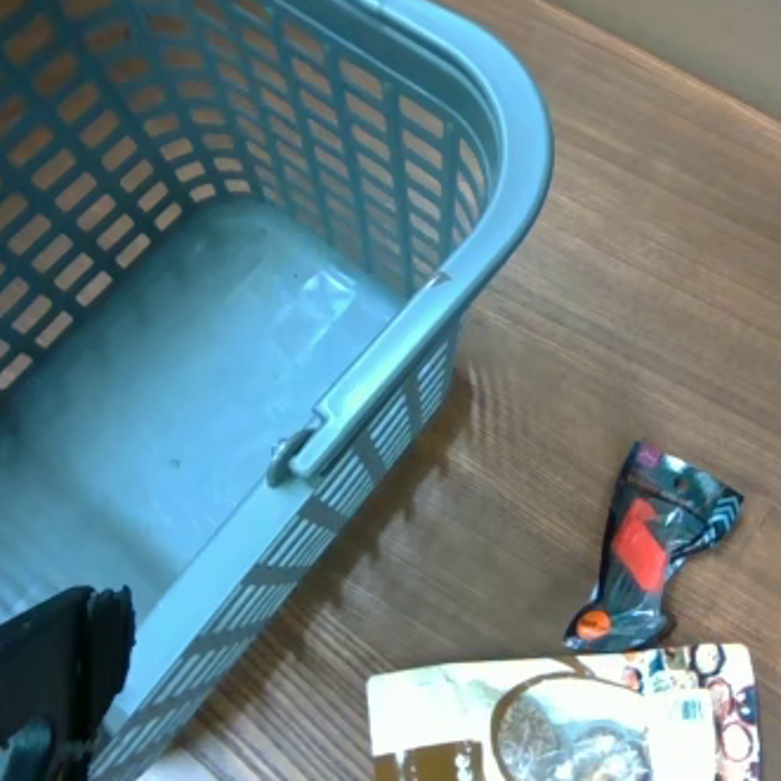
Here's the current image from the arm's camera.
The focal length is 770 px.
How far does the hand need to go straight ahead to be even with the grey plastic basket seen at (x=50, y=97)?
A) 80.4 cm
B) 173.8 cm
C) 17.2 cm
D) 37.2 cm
D) 37.2 cm
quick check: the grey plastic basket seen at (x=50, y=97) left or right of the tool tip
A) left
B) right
A) left
